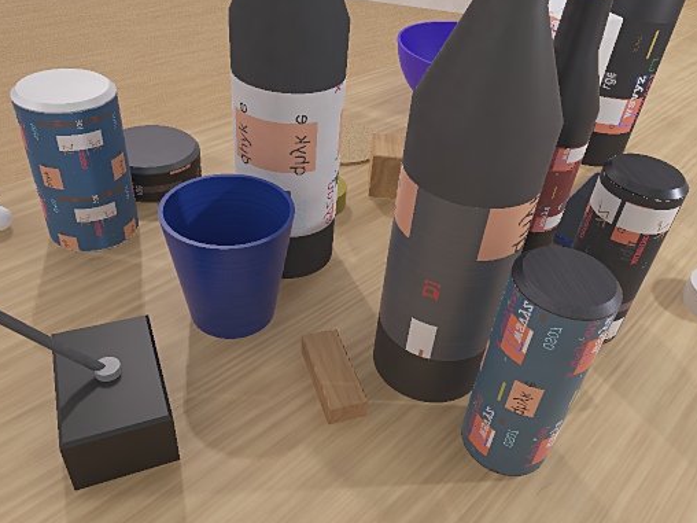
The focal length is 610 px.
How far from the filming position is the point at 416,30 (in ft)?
2.482

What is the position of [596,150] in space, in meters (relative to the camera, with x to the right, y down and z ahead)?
(0.269, -0.120, 0.649)

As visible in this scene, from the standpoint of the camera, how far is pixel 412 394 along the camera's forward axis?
1.270 feet

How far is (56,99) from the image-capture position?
0.407 metres

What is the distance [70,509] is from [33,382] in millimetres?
95

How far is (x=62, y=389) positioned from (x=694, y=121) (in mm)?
802

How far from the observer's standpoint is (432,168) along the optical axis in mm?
294

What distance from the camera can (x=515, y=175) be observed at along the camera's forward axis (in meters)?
0.285

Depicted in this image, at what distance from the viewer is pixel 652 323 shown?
46.5cm

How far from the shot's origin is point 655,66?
601mm

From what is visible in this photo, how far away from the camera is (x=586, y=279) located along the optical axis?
0.283m

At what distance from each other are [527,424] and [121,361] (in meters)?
0.224

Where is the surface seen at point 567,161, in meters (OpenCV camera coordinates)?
(0.161, -0.074, 0.441)

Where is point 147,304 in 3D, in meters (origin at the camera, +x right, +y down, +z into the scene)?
(-0.143, 0.030, 0.439)

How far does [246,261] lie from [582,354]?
19.6 cm

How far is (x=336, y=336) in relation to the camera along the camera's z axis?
40.5 cm

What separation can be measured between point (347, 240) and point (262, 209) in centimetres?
11.1

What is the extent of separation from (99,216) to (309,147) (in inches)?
6.73
